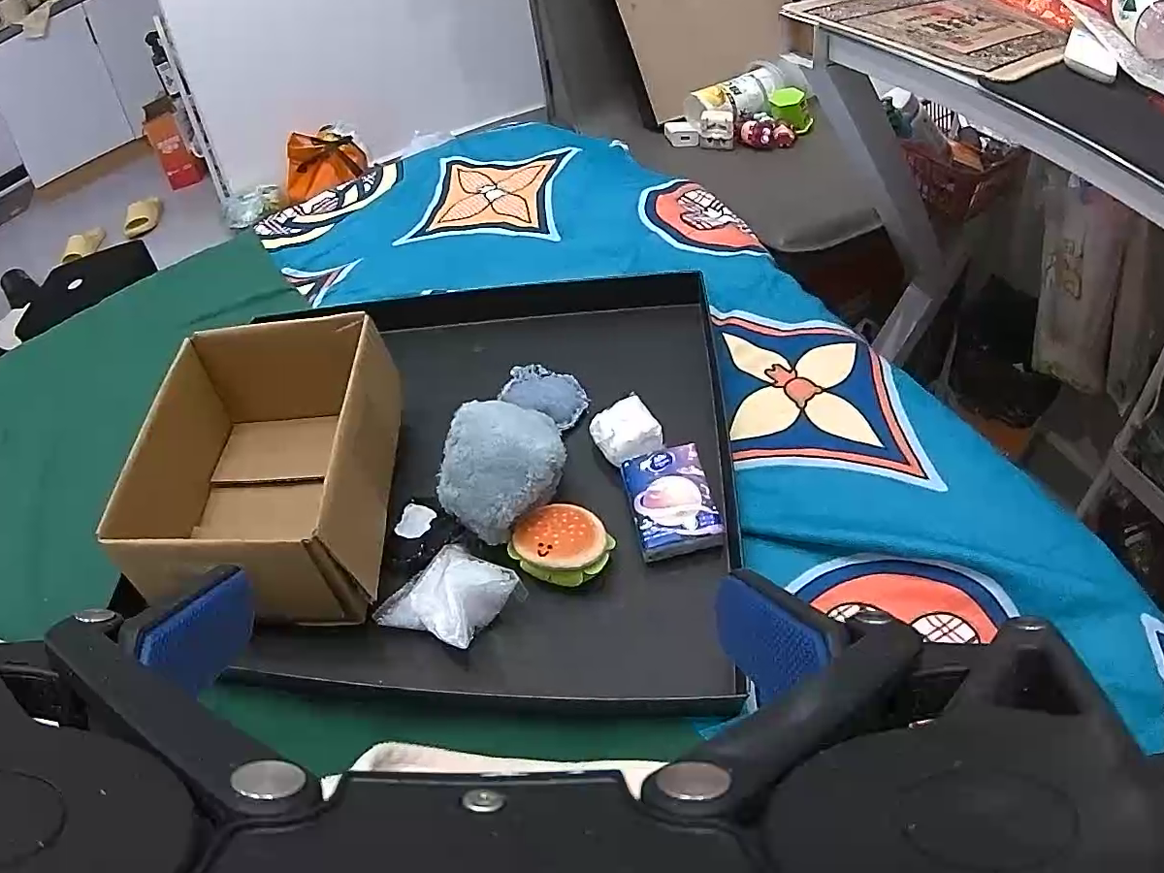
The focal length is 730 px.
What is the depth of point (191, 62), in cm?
150.0
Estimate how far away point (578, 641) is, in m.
0.398
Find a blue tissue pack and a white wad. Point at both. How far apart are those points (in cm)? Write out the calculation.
Blue tissue pack: at (674, 501), depth ~ 43.0 cm
White wad: at (624, 425), depth ~ 47.3 cm
Offset in the image plane ~ 5.1 cm
Depth offset = 47.3 - 43.0 = 4.3 cm
Total distance = sqrt(offset in the image plane**2 + depth offset**2) = sqrt(5.1**2 + 4.3**2) = 6.7 cm
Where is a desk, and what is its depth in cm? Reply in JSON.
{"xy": [1047, 96], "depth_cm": 32.0}
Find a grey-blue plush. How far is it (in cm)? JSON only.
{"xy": [498, 471], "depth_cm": 41.7}
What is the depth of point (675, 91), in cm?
90.5
